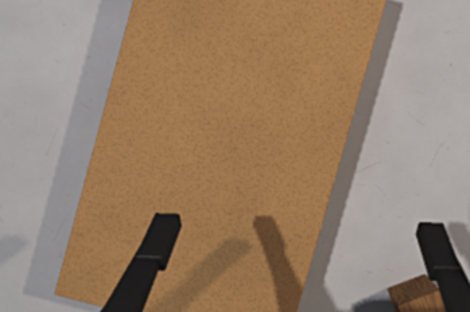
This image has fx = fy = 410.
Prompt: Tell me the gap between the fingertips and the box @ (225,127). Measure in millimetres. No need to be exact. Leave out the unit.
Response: 99

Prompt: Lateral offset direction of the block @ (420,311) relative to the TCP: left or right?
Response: right

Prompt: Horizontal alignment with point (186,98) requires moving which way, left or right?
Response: left

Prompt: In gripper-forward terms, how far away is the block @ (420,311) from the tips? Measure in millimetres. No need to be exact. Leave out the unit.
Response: 41

